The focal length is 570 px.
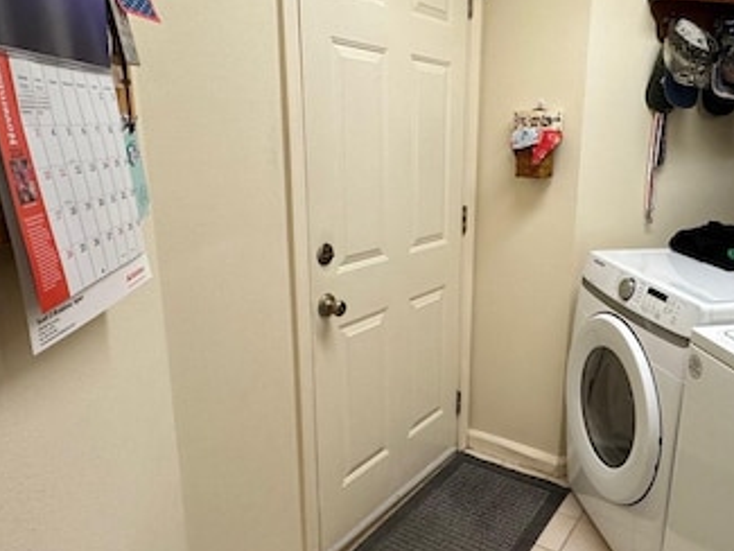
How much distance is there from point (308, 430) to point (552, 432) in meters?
1.04

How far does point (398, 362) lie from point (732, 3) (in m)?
1.69

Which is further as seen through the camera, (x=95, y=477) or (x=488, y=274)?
(x=488, y=274)

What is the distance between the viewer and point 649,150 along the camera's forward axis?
6.38 ft

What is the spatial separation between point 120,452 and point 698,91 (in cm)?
198

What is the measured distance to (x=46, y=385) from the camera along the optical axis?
0.76 meters

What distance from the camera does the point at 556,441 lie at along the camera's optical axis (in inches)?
86.8

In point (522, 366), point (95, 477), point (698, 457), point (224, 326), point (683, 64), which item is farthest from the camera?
point (522, 366)

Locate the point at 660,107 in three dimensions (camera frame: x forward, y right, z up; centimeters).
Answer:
(186, 105, 60)

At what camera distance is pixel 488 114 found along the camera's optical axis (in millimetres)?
2140

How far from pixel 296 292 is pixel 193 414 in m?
0.39

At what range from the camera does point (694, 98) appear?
1810mm

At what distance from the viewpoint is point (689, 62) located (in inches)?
68.7

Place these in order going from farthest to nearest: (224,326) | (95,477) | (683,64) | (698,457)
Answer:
(683,64) > (224,326) > (698,457) > (95,477)

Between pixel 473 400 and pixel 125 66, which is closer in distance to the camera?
pixel 125 66

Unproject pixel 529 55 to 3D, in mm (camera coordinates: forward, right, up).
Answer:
(2005, 604, 801)

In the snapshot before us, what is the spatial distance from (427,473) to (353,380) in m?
0.68

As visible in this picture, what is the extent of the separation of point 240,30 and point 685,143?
1568 millimetres

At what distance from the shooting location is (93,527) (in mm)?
870

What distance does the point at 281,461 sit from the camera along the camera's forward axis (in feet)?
5.53

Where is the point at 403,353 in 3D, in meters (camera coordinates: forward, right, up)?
(2.08, 0.15, -0.28)

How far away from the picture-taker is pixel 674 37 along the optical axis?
176 cm
